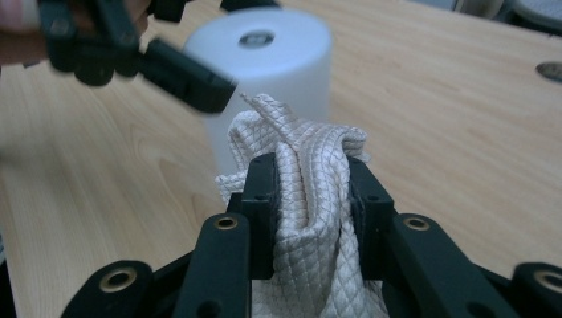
Question: please estimate depth for point (406, 172)
Report lengths in millimetres. Number only.
Answer: 235

Question: So how far away from us is the quilted cloth at (312, 199) in this picture in millimetres? Number only.
Answer: 86

Question: How far does the camera sit from point (171, 35) in millimetres? Number only.
Answer: 447

Question: am i right that point (129, 101) is further from camera than point (196, 62)
Answer: yes

Question: Tell me if point (179, 25) is nearer to the camera than 610 millimetres.
Answer: yes

Question: For this image, determine the depth of point (163, 114). Report lengths in millimetres. Number only.
Answer: 312

